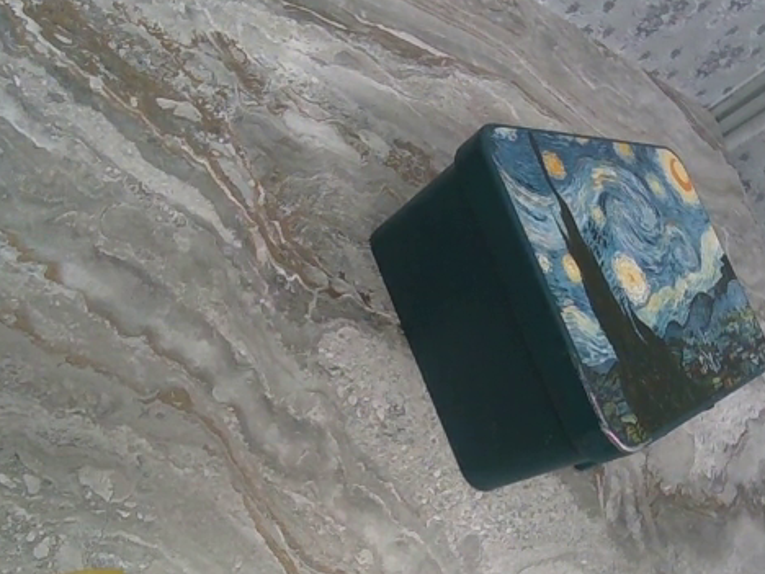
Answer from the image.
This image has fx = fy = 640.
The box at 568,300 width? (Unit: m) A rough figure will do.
approx. 0.13 meters
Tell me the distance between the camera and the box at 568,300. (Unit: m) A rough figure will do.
approx. 0.22 meters
